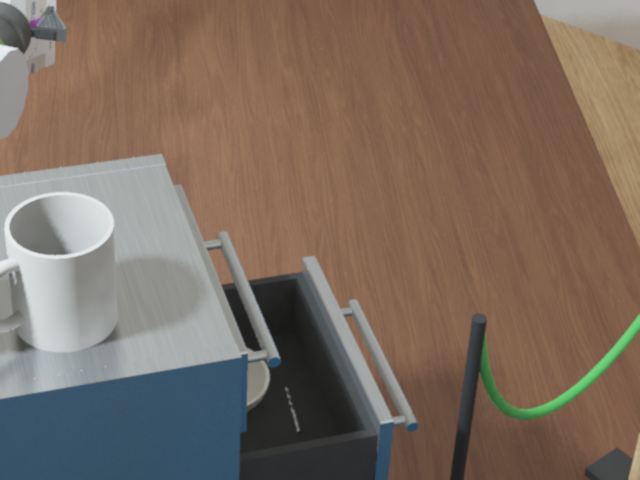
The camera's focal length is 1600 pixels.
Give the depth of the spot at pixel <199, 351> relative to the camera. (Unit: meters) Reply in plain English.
Approximately 1.19 meters.
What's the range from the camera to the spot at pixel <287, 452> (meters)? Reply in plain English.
Looks like 1.31 meters.
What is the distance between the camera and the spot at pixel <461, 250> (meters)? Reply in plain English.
The camera is 2.17 meters from the spot at pixel <461, 250>.
